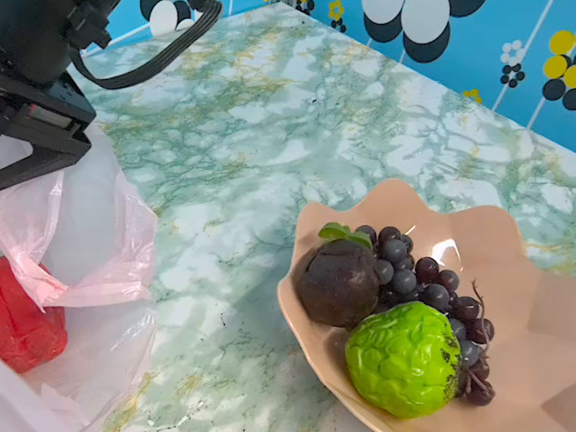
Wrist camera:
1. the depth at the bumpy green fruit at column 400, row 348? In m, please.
0.295 m
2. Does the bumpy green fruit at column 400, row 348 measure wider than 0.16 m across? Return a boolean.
false
